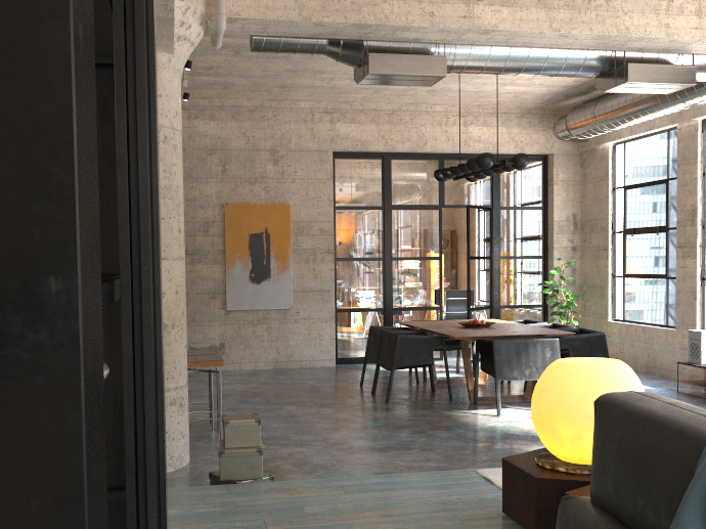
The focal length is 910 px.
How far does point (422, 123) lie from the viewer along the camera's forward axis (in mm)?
13383

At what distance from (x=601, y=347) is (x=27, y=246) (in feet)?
31.9

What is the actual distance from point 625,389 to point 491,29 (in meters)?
4.39

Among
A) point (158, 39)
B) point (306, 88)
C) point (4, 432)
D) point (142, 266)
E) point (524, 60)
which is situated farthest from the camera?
point (306, 88)

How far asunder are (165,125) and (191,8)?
2.75 feet

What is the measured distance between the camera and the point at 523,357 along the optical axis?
8858mm

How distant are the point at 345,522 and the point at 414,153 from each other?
10308 millimetres

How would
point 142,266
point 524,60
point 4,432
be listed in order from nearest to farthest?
point 4,432 < point 142,266 < point 524,60

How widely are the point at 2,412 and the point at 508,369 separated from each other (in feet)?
28.7

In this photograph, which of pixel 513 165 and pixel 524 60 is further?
pixel 513 165

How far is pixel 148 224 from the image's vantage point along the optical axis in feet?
3.93

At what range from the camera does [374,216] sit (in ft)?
44.3

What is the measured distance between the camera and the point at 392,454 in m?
7.05

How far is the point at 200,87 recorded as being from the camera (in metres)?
11.9

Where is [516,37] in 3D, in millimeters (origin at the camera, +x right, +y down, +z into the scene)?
(1326, -1839, 7443)

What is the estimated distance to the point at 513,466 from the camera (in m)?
3.62

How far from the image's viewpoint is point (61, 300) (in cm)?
27

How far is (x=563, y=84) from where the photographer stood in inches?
469

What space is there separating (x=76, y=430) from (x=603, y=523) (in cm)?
232

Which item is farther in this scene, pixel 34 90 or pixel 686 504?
pixel 686 504

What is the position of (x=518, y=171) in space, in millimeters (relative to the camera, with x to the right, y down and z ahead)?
(2531, -1421, 13928)

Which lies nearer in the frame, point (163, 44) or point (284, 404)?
point (163, 44)

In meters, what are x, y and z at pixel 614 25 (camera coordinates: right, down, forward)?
(2.11, -1.93, 7.38)
